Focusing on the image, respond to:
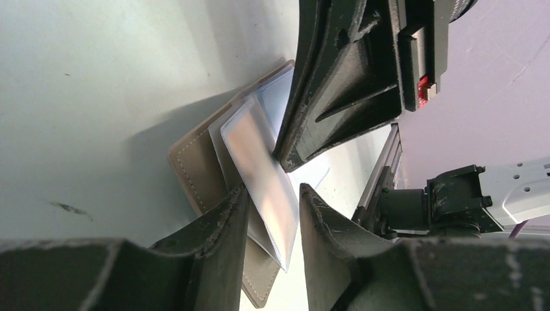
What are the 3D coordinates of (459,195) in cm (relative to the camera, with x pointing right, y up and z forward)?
(23.8, -5.1, 35.9)

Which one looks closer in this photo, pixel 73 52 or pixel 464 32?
pixel 73 52

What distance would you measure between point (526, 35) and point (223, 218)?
2.246ft

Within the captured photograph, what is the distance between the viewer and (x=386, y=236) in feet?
1.378

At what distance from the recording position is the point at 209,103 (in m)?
0.157

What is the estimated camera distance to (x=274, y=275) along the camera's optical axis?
0.169m

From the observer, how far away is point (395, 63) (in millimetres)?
145

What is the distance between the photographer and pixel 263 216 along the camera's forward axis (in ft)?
0.475

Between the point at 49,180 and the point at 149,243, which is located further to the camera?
the point at 149,243

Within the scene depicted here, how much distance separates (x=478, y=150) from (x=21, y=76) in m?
0.766

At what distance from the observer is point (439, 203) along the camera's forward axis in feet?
1.223

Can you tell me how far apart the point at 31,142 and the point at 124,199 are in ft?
0.119

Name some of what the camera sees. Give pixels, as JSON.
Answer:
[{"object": "raised clear sleeve leaf", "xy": [259, 162]}]

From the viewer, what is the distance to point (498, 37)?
0.532m

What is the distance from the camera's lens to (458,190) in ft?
1.193

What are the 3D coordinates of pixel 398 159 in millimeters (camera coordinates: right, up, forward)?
(283, -7, 643)

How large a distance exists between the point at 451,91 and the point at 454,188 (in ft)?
1.099

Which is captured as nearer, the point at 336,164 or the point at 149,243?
the point at 149,243
